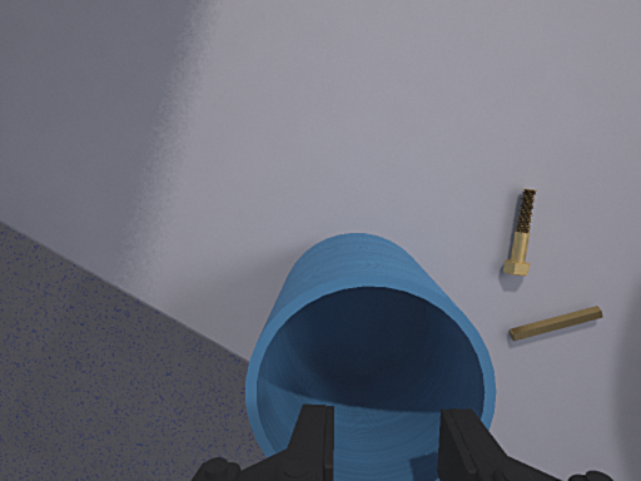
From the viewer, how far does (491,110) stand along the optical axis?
18.4 cm

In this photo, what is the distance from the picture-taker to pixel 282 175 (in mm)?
191

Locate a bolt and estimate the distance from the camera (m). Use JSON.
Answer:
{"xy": [521, 237], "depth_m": 0.184}

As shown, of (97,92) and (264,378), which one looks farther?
(97,92)

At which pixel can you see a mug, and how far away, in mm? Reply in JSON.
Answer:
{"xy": [367, 360], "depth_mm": 198}

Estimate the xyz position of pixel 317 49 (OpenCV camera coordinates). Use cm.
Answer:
(-0.1, -7.9, 18.2)

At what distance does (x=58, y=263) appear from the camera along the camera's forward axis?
1129mm

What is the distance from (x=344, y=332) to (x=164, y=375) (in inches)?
43.43

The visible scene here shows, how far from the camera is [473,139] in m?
0.186

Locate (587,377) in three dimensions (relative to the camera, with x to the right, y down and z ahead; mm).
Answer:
(121, 62, 200)

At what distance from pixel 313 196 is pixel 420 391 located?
0.294ft

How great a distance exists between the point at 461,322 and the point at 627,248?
12.3 cm

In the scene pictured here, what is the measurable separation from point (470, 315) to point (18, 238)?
4.091ft

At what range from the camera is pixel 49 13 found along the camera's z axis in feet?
0.602

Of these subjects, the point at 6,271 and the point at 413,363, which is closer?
the point at 413,363

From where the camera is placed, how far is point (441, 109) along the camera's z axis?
0.184 metres

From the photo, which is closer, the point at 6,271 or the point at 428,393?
the point at 428,393

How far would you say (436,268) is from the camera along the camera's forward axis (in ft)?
0.638

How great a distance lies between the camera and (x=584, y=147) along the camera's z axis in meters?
0.185
